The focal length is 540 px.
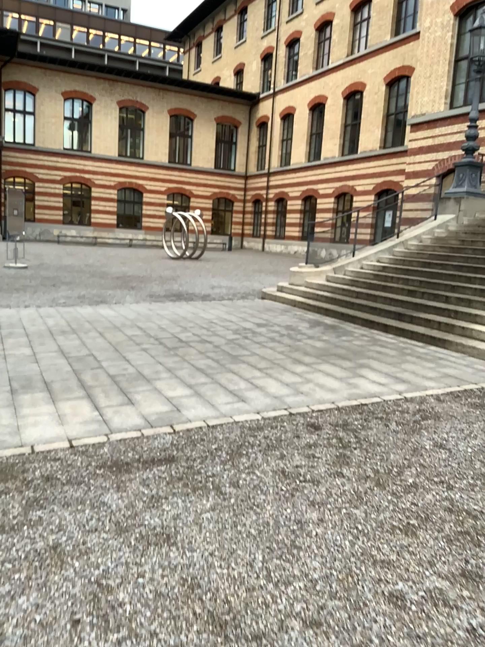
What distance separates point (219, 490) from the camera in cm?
311

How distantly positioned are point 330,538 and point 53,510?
4.73 feet

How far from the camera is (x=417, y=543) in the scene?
8.63ft

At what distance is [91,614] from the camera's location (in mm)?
2068

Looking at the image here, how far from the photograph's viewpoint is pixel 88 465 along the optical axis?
3.40 m

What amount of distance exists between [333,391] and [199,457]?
1818mm

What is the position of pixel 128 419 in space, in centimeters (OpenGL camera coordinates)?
(-86, -79, -413)

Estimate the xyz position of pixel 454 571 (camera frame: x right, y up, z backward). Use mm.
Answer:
(954, -1139, -2420)

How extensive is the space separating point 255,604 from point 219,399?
2541mm

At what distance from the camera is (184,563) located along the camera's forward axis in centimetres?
241

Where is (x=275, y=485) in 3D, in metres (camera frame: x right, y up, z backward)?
(0.20, -1.00, -3.19)

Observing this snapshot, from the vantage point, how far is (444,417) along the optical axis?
443cm

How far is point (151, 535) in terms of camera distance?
2.62 metres

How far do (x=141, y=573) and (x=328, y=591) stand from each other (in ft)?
2.61

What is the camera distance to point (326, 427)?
418 cm

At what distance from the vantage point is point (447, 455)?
12.0 feet
